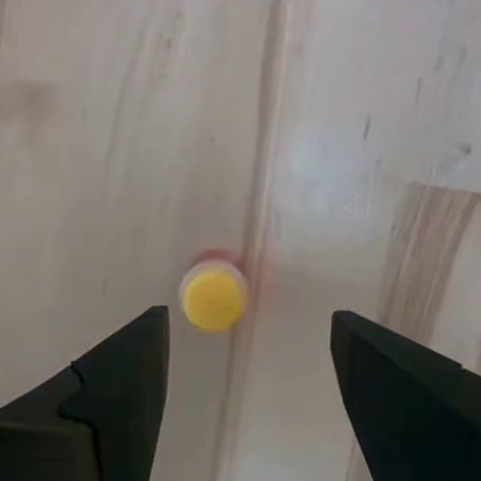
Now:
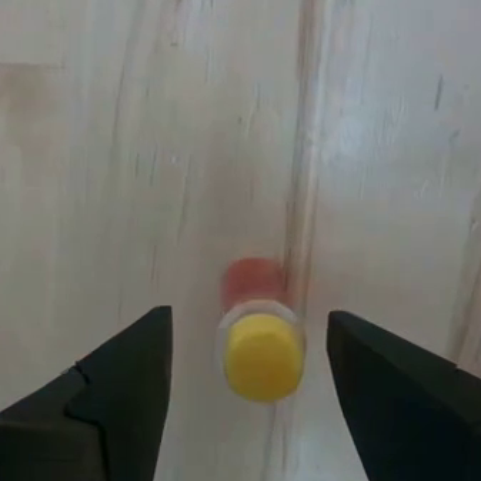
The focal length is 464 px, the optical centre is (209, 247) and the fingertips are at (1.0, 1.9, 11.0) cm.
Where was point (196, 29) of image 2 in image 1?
[181, 67]
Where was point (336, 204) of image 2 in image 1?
[285, 210]
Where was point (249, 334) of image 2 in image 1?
[203, 280]
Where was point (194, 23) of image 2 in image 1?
[180, 62]
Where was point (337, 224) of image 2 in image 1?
[286, 226]
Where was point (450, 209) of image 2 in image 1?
[376, 217]
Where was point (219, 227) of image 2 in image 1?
[190, 224]
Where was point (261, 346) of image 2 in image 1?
[213, 289]
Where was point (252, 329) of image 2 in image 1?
[206, 278]
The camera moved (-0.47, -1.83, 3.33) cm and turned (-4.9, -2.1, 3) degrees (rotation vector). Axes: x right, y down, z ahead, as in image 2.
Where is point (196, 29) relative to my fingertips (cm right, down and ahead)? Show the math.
Same point in image 1: (181, 67)
Lens distortion: small
Without the rotation = (181, 67) rotated by (4.9, 2.1, -3) degrees = (187, 21)
Shift in x = 187 - 196 = -9 px, too small to triangulate
Estimated depth ≈ 14.0 cm
Right of the camera = (x - centre x) × depth / focal length = (196 - 209) × 14.0 / 464 = -0.4 cm
Down from the camera = (y - centre y) × depth / focal length = (29 - 247) × 14.0 / 464 = -6.6 cm
Offset = (right, down, depth) - fingertips = (-0.4, -6.6, 14.0) - (1.0, 1.9, 11.0) = (-1.4, -8.5, 3.0) cm
Between the fingers? no
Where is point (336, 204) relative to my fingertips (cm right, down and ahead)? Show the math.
Same point in image 1: (285, 210)
Lens distortion: small
Without the rotation = (285, 210) rotated by (4.9, 2.1, -3) degrees = (300, 165)
Shift in y = 165 - 204 = -39 px
Pixels from centre = 165 - 247 = -82 px
Depth = (focal length × move down - pixels from centre × move ahead) / shift = (464 × (-1.83) - (-82) × 3.33) / (-39) = (-849.12 - (-273.06)) / (-39) = -576.06 / (-39) = 14.8 cm
Right of the camera = (x - centre x) × depth / focal length = (336 - 209) × 14.8 / 464 = 4.1 cm
Down from the camera = (y - centre y) × depth / focal length = (204 - 247) × 14.8 / 464 = -1.4 cm
Offset = (right, down, depth) - fingertips = (4.1, -1.4, 14.8) - (1.0, 1.9, 11.0) = (3.1, -3.3, 3.8) cm
Between the fingers? no
